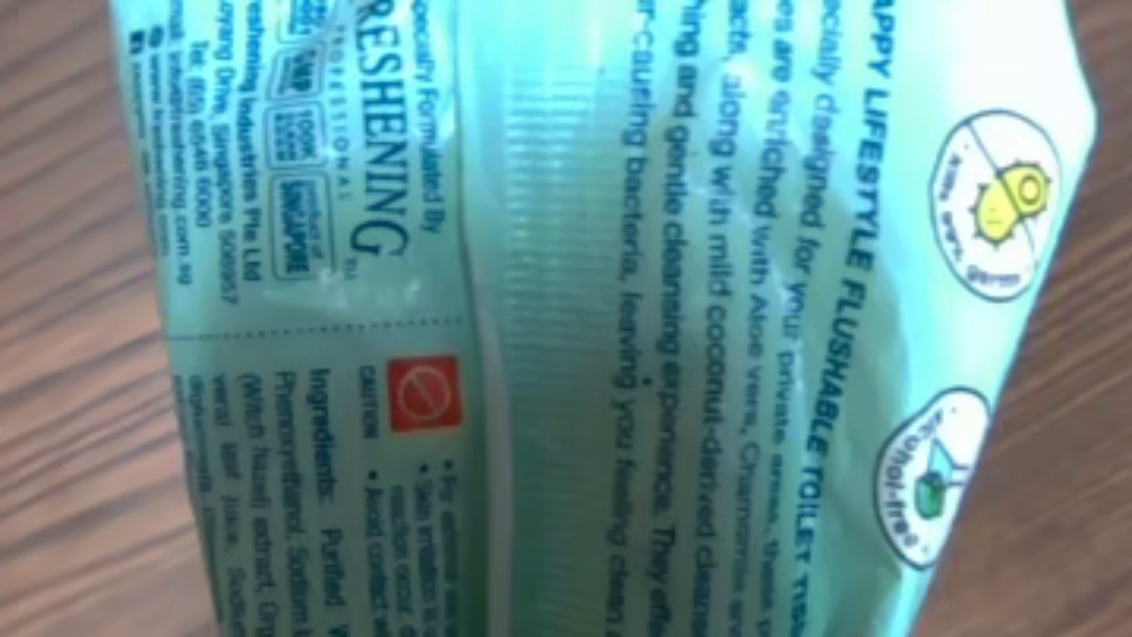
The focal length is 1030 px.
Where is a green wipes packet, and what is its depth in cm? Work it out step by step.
Location: (610, 99)
Edge pixels: (175, 378), (1004, 378)
Span in pixels = 1004 − 175 = 829 px
Physical span ≈ 5.4 cm
Distance from the camera = focal length × physical span ÷ span in pixels = 1030 × 5.4 ÷ 829 = 6.7 cm
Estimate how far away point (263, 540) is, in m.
0.068
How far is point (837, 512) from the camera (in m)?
0.065
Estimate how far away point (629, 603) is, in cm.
6.7
